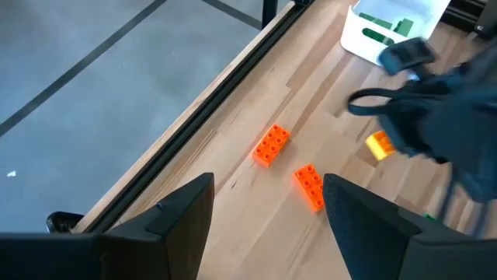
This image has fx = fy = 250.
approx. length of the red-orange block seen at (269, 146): 67 mm
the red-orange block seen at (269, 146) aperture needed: 34 mm
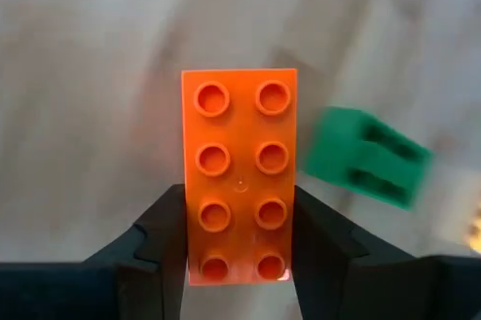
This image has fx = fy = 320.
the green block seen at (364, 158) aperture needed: 32 mm
